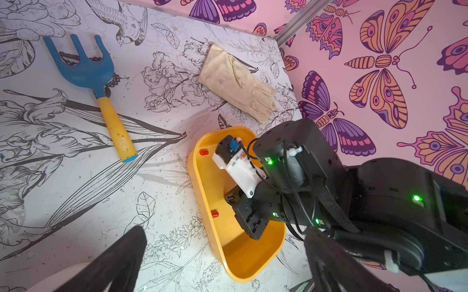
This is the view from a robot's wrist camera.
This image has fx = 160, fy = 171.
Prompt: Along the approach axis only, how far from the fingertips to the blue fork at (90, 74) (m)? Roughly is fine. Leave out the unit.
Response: 0.21

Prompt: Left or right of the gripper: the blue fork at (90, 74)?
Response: left

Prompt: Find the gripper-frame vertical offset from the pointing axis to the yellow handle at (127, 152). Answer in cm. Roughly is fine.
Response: down 4

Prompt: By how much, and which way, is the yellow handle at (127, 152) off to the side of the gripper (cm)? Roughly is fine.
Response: left 15

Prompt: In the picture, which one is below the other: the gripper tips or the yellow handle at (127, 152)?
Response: the gripper tips

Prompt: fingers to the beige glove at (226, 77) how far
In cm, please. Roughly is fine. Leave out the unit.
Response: 41

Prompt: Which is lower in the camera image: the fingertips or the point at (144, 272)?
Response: the point at (144, 272)

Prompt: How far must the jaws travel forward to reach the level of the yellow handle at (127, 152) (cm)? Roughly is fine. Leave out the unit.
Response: 16

